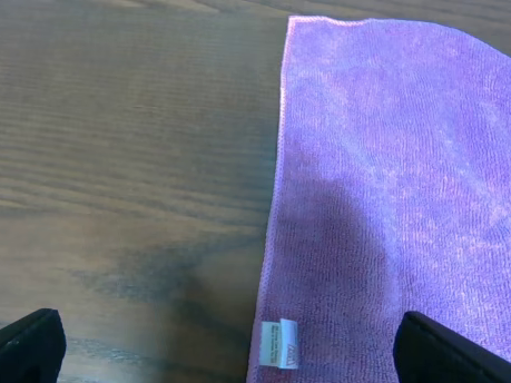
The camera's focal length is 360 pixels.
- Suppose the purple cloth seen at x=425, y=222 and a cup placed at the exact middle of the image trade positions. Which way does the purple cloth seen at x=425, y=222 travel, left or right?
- left
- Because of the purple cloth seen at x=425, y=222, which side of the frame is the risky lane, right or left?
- right
